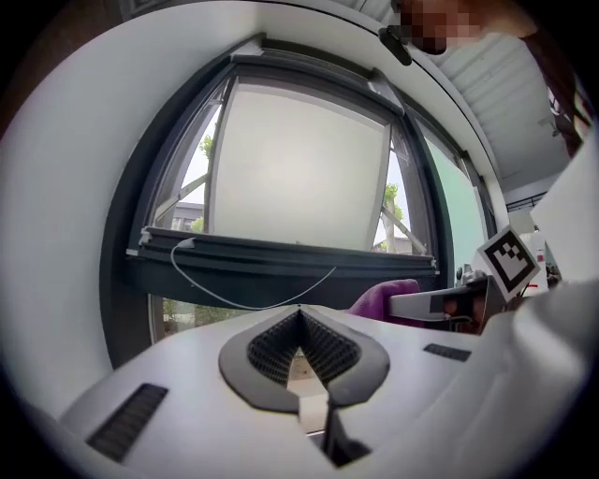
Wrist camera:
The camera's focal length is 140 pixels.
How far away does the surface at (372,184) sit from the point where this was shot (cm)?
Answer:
Around 63.6 centimetres.
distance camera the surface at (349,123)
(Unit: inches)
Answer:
The surface at (349,123) sits about 21.7 inches away.
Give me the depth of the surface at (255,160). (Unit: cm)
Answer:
51.9 centimetres.
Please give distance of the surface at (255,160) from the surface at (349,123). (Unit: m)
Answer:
Roughly 0.482 metres in a straight line.
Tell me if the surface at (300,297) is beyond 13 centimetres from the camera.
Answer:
yep
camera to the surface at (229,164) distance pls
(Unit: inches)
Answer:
About 19.8 inches.
